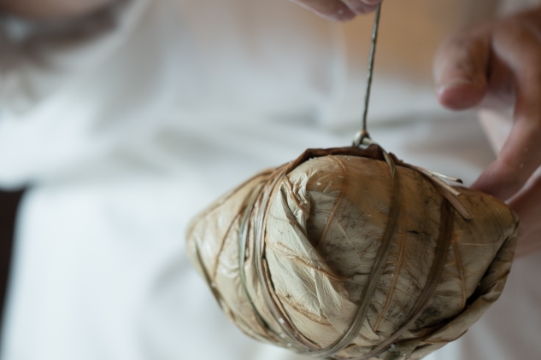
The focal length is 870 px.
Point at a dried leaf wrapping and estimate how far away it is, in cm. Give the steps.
Pixel: (352, 258)
Edges: (187, 250), (510, 263)
Apparent span = sqrt((510 - 187)**2 + (263 - 250)**2) = 323 px
Physical span ~ 14.0 cm
Distance from the camera = focal length * physical span / apparent span = 870 * 14.0 / 323 = 37.7 cm
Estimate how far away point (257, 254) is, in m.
0.384
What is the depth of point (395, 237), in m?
0.367
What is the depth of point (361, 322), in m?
0.374
